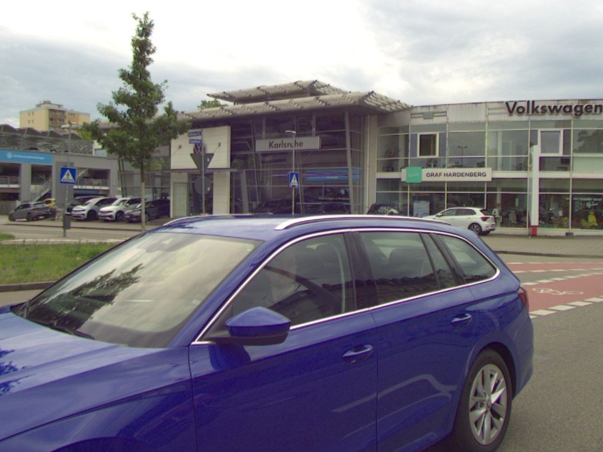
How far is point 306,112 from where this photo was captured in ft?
121

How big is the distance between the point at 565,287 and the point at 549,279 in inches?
48.6

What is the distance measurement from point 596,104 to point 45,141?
2597 inches

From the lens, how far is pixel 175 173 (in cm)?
4134

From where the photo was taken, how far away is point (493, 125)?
3497cm

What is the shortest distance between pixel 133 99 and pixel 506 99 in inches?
975

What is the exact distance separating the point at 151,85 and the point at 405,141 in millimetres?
23954

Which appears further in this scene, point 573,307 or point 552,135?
point 552,135

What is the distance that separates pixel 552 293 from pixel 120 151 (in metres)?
11.2

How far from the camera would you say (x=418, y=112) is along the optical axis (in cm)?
3582

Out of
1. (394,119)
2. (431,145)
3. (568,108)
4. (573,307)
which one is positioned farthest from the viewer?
(431,145)

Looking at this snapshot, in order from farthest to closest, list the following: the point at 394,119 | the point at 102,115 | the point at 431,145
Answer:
the point at 431,145 → the point at 394,119 → the point at 102,115

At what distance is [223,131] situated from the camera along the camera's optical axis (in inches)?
1529

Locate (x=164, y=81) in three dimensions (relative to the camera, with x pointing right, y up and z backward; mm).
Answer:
(-3962, 4031, -16544)

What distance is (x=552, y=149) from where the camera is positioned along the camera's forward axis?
37.9m

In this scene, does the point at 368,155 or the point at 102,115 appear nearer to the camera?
the point at 102,115

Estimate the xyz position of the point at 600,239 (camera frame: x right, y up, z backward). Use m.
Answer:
(14.09, -0.59, -29.38)

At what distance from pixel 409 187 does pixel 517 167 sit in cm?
698

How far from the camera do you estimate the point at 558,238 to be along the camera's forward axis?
30.0 meters

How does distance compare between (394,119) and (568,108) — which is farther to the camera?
(394,119)

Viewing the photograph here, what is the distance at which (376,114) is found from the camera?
37.2 meters

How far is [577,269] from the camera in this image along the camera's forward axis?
15.8 metres

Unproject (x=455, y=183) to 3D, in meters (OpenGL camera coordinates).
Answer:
(9.19, 2.50, -36.30)
